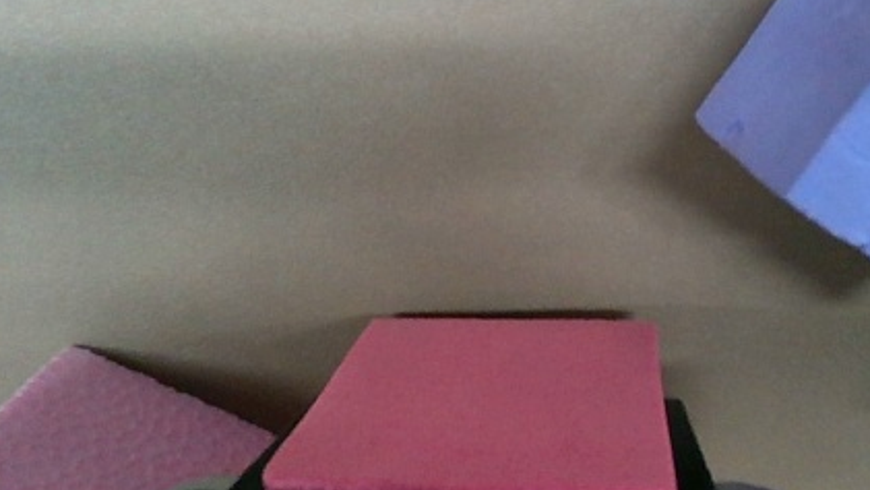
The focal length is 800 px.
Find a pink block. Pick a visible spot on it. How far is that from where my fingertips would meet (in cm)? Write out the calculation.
Where the fingertips would meet: pixel (495, 458), depth: about 16.4 cm
Pink block: pixel (472, 488), depth: about 11.2 cm
Forward = object depth - fingertip depth = 11.2 - 16.4 = -5.2 cm
Right of the fingertips: about 0.0 cm
Down from the fingertips: about -1.6 cm
Straight-line distance = sqrt(forward^2 + right^2 + down^2) = sqrt((-5.2)^2 + 0.0^2 + (-1.6)^2) = 5.4 cm
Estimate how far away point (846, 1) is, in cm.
13.0
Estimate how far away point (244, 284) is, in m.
0.173
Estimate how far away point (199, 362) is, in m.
0.178
